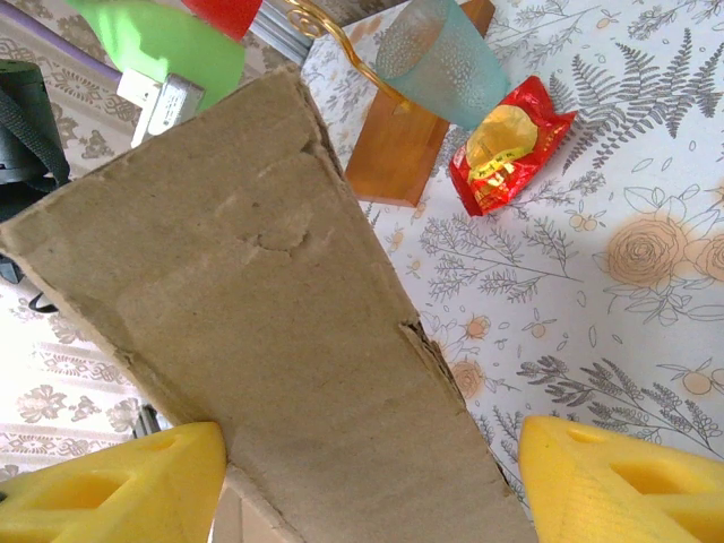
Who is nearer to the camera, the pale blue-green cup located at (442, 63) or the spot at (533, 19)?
the pale blue-green cup located at (442, 63)
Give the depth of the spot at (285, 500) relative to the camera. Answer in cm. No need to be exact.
10 centimeters
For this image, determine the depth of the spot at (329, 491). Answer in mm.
104 millimeters
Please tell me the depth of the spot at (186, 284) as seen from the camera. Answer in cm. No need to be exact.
8 centimeters
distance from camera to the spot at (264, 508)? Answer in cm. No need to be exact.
10 centimeters
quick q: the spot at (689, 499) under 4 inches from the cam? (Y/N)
Y
